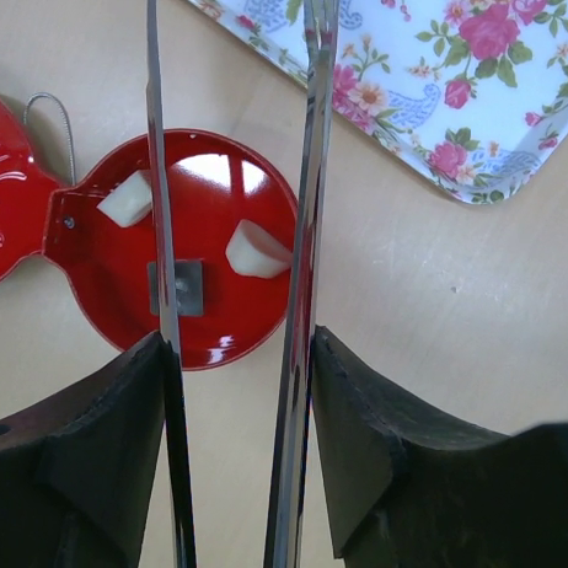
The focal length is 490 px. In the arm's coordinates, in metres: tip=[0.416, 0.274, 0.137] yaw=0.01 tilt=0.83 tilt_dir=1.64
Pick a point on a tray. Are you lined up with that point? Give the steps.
Tray: at (469, 75)
Spot straight below the gripper: (259, 306)
Gap right in the picture ~ 0.101 m
Gap up in the picture ~ 0.108 m
Picture right, in the arm's axes = (cos(yaw), sin(yaw)) = (cos(0.01), sin(0.01)) = (1.000, 0.010)
Picture up, in the arm's axes = (-sin(yaw), cos(yaw)) = (-0.010, 1.000)
Move = gap right * picture right + gap up * picture up = 0.101 * (1.000, 0.010) + 0.108 * (-0.010, 1.000) = (0.100, 0.109) m
Target = tip + move = (0.416, 0.274) + (0.100, 0.109) = (0.516, 0.383) m
Length of the move = sqrt(0.100**2 + 0.109**2) = 0.148 m
Lined up (within 0.02 m)? 0.148 >= 0.02, so no
